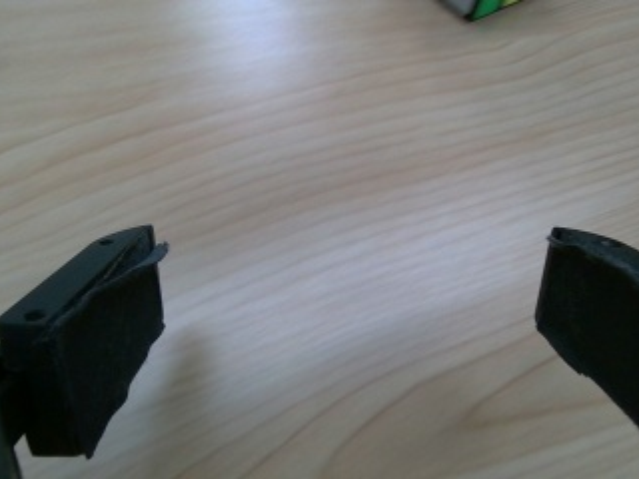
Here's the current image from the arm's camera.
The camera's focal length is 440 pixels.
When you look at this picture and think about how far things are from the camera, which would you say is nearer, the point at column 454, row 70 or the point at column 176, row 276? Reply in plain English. Measured from the camera, the closer of the point at column 454, row 70 and the point at column 176, row 276 is the point at column 176, row 276.
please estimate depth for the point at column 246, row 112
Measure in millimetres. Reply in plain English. From the look of it, the point at column 246, row 112 is 157 millimeters from the camera.
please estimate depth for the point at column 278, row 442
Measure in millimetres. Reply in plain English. The z-distance from the camera to the point at column 278, row 442 is 104 millimeters.
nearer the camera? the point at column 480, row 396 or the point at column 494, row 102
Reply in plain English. Looking at the point at column 480, row 396 and the point at column 494, row 102, the camera sits closer to the point at column 480, row 396.
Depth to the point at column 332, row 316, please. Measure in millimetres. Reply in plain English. The photo places the point at column 332, row 316 at a depth of 121 millimeters.
